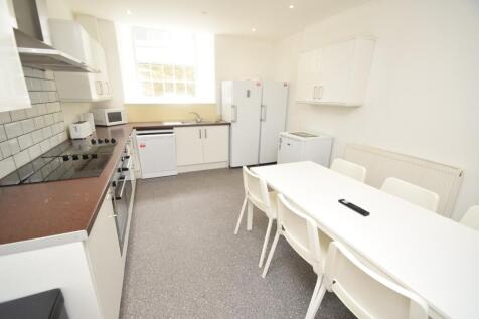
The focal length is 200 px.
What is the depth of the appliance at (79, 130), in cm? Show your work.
Endpoints: (69, 130), (91, 130)
Physical span ≈ 27.0 cm
Span in the image = 91 - 69 = 22 px
Distance from the camera = focal length × physical span / span in the image = 200 × 27.0 / 22 = 245.5 cm
